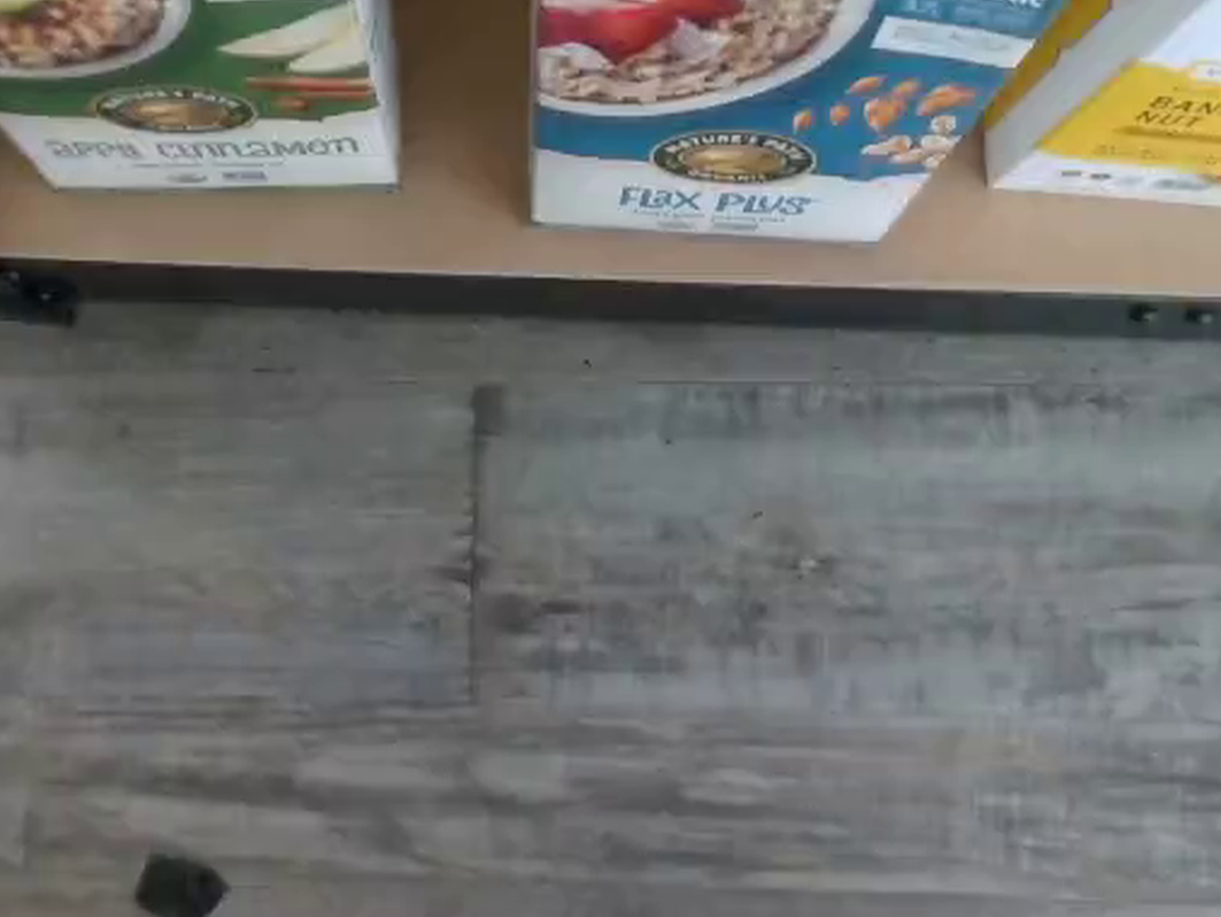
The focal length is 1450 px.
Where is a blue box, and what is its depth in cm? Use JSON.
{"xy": [792, 56], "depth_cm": 38.6}
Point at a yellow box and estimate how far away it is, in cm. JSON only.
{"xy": [1140, 102], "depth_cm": 43.3}
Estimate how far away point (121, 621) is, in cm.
60.3
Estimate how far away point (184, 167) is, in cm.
50.4
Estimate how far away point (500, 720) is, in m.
0.592
